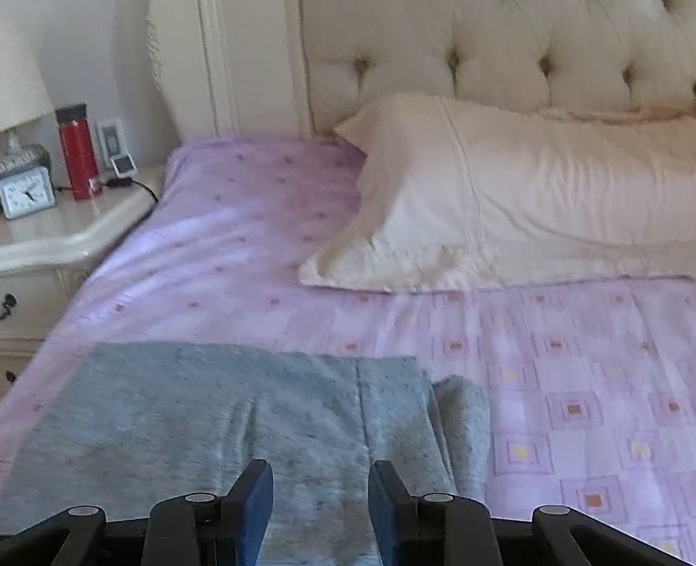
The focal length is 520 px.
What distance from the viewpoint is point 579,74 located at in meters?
0.80

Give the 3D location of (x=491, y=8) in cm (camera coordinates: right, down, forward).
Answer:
(23.7, -45.7, 77.0)

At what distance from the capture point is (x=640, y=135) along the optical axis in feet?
2.23

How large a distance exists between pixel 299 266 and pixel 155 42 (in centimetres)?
59.9

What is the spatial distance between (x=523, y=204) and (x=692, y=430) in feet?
0.96

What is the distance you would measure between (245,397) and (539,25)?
786 millimetres

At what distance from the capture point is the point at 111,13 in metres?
0.91

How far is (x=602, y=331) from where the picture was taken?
414 mm

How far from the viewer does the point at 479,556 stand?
2.76 inches

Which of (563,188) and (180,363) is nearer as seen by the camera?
(180,363)

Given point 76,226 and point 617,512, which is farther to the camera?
point 76,226

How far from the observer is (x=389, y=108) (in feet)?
2.30

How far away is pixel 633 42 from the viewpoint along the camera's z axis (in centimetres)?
75.3

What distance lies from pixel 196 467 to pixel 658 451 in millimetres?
284

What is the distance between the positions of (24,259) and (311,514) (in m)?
0.69

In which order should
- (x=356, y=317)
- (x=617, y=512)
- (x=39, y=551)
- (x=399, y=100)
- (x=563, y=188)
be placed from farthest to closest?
(x=399, y=100) → (x=563, y=188) → (x=356, y=317) → (x=617, y=512) → (x=39, y=551)

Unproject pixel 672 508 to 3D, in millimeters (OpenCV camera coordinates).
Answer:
(192, 124, 247)

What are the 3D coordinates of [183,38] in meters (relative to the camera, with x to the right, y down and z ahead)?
(-0.288, -0.451, 0.858)

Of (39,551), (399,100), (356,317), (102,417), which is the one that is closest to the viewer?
(39,551)

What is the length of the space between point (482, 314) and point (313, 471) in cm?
24.6

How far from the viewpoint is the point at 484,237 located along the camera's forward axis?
533 mm

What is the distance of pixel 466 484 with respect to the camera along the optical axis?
0.802 feet

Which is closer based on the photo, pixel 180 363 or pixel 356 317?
pixel 180 363
